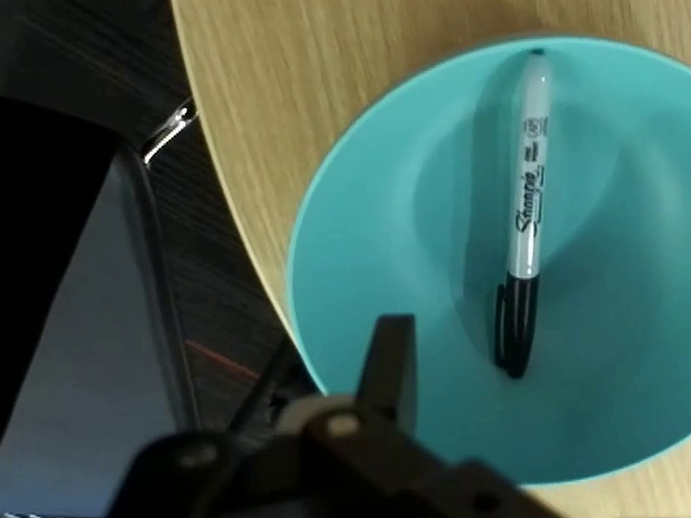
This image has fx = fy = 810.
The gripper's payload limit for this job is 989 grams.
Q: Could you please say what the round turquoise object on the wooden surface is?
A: A bowl
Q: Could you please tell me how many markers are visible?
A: One
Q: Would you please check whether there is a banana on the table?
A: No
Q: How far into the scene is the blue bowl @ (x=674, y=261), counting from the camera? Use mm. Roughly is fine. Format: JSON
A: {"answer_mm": 304}
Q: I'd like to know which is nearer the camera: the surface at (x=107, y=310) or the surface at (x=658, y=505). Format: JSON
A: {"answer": "surface at (x=658, y=505)"}
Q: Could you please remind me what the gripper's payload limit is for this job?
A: 989 grams
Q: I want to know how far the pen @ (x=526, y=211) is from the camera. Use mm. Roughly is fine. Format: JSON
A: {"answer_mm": 271}
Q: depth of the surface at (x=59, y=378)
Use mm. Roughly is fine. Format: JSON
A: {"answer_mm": 672}
